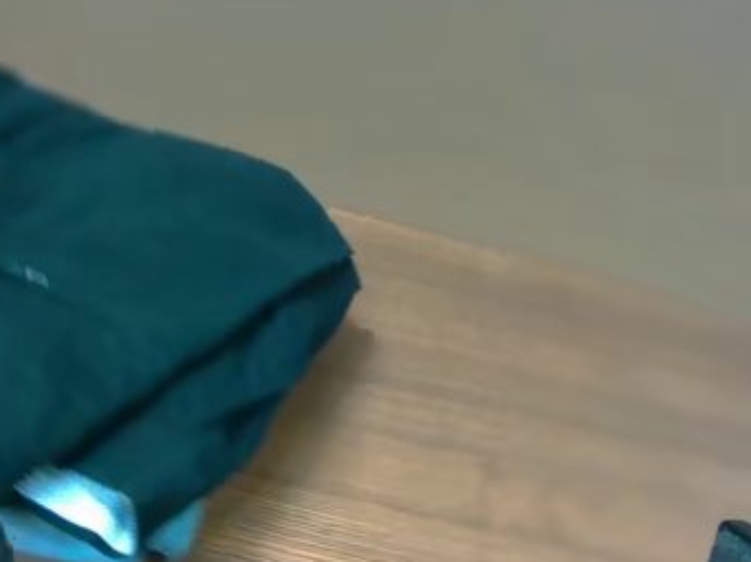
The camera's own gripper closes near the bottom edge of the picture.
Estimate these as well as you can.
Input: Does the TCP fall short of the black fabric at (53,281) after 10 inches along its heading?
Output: No.
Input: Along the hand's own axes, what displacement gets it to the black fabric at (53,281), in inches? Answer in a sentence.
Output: In gripper coordinates, the offset from the fingertips to the black fabric at (53,281) is 5.4 inches left, 2.2 inches down and 8.4 inches forward.
